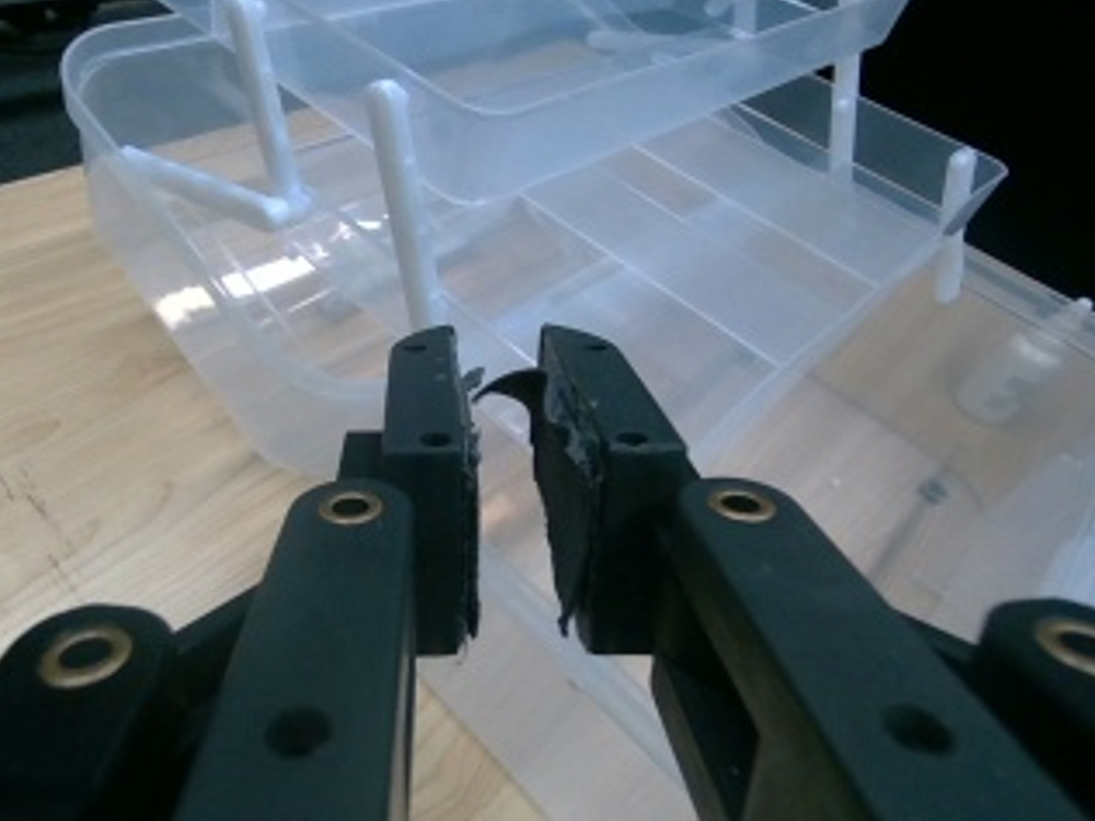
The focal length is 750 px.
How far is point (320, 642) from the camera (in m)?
0.06
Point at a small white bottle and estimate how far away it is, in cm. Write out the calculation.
Location: (1013, 375)
Opposite edges: (971, 416), (1086, 301)
Apparent size = √((1086 − 971)² + (416 − 301)²) = 163 px
True size ≈ 7.8 cm
Depth = focal length × true size / apparent size = 750 × 7.8 / 163 = 35.9 cm
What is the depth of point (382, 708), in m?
0.05
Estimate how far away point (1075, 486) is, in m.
0.29
